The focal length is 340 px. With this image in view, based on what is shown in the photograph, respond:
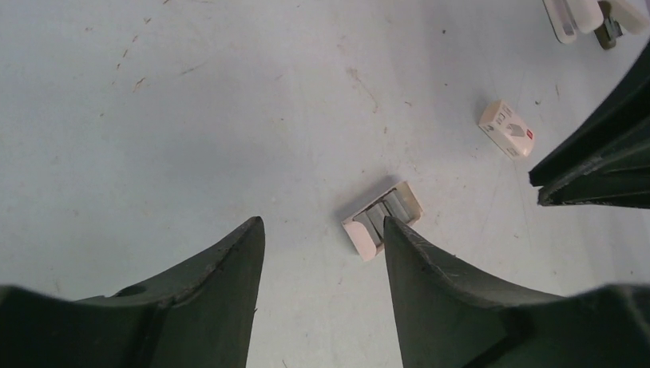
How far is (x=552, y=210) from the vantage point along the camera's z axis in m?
0.35

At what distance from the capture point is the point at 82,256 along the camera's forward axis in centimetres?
17.5

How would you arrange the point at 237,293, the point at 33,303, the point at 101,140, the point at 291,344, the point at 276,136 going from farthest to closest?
the point at 276,136, the point at 291,344, the point at 101,140, the point at 237,293, the point at 33,303

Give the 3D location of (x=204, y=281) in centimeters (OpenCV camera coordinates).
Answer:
(-2.9, 2.3, 8.1)

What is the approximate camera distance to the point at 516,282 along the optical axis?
0.31 metres

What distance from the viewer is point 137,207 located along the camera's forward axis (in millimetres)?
189

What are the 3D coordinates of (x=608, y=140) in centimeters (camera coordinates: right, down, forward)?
(16.7, -2.5, 19.9)

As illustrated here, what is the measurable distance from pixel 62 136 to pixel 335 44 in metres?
0.19

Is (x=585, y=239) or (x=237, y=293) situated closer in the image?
(x=237, y=293)

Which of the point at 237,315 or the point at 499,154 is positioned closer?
the point at 237,315

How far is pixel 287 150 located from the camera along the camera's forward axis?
0.23 metres

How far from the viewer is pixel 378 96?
0.915 feet

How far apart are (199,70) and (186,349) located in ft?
0.62

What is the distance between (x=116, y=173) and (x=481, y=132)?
0.30m

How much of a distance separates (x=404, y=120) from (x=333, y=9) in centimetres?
10.6

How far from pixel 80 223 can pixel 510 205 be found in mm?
339

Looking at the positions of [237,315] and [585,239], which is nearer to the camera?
[237,315]

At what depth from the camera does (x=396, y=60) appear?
0.29 meters

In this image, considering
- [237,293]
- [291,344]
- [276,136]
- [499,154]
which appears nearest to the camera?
[237,293]

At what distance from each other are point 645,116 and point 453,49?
0.18 m

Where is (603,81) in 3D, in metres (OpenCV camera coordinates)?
(0.371, -0.137, 0.451)

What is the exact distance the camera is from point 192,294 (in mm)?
73

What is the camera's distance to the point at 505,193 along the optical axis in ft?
1.07
